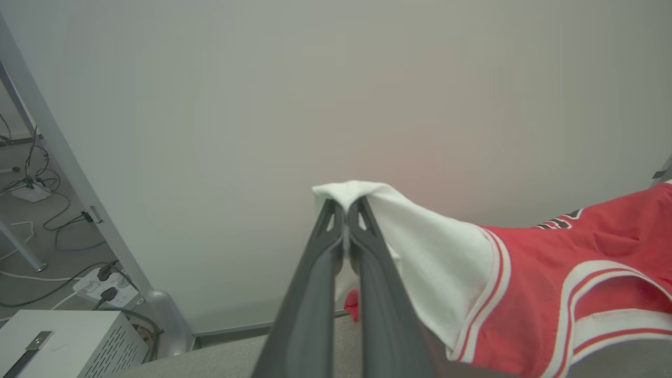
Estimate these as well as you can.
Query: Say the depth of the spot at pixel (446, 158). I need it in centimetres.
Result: 43.3
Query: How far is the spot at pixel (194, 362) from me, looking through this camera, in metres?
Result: 0.309
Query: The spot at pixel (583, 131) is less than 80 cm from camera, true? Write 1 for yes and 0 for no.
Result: 1
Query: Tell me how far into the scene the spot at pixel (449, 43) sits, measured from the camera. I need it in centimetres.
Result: 33.9
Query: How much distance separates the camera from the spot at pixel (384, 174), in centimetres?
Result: 43.0
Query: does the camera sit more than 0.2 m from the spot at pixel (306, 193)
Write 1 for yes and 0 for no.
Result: 1
